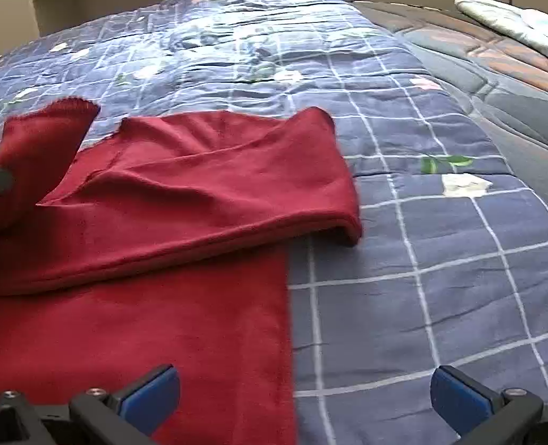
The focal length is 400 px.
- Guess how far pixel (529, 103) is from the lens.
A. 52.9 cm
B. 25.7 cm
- A
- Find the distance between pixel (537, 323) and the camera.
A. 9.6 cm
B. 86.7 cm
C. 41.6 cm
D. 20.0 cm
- D
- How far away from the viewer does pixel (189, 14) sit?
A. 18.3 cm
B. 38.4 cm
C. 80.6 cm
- C
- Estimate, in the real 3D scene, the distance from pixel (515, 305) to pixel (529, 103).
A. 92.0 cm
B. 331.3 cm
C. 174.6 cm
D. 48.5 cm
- D
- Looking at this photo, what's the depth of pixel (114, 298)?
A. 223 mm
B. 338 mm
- A
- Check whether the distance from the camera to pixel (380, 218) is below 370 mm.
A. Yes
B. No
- A
